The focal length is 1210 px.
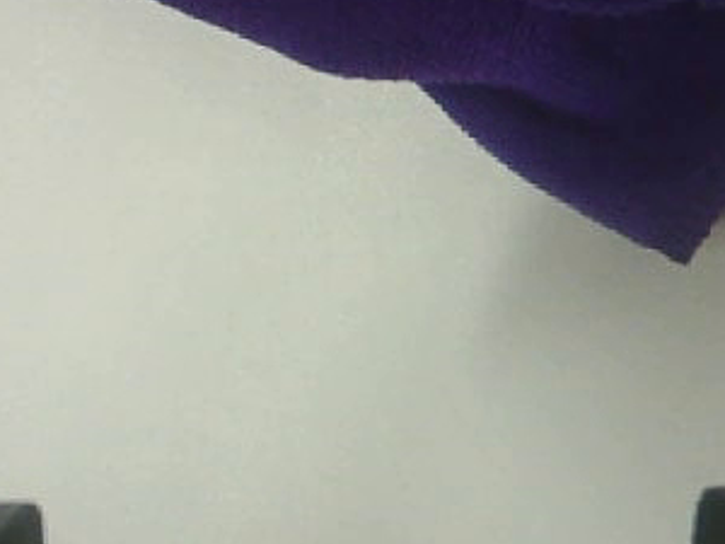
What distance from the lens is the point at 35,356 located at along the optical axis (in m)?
0.243

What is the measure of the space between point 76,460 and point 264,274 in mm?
60

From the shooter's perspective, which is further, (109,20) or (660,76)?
(109,20)

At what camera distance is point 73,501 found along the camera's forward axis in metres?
0.248

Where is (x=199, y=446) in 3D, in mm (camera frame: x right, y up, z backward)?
(-32, -34, -236)

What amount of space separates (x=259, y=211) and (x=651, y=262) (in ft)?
0.230

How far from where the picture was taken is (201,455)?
0.236 meters

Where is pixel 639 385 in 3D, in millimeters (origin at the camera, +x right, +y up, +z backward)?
(47, -19, -206)

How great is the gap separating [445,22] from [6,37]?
0.316ft

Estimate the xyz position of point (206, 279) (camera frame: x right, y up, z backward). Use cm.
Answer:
(-2.9, -0.1, -22.7)

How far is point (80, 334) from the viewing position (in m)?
0.239

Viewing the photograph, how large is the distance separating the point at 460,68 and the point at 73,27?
84 mm

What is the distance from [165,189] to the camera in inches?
8.88

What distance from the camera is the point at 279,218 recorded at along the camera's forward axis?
0.220 metres

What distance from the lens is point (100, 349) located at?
0.238 m

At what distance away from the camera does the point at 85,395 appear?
0.241 metres

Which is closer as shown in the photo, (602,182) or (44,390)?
(602,182)

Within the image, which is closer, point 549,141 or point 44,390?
point 549,141

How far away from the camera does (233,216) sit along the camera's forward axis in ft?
0.730

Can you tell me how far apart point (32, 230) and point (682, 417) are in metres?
0.127

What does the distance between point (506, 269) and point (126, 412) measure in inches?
3.26
